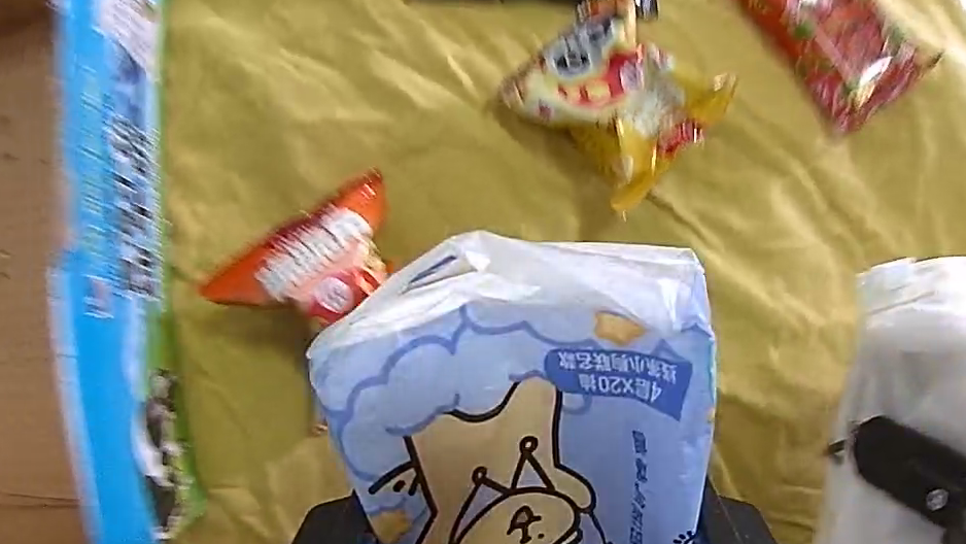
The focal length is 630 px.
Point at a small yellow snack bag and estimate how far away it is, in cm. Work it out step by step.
Pixel: (630, 108)
Opposite edges: (561, 35), (681, 149)
Size in pixels = sqrt((681 - 561)**2 + (149 - 35)**2) = 166 px
True size ~ 8.6 cm
Depth = focal length * true size / size in pixels = 630 * 8.6 / 166 = 32.6 cm
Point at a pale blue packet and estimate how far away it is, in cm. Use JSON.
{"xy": [516, 401], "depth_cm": 8.4}
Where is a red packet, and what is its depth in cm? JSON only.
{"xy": [836, 38], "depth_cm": 33.0}
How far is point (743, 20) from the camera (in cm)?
33.6
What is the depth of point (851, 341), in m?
0.329
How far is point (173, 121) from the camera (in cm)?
28.0
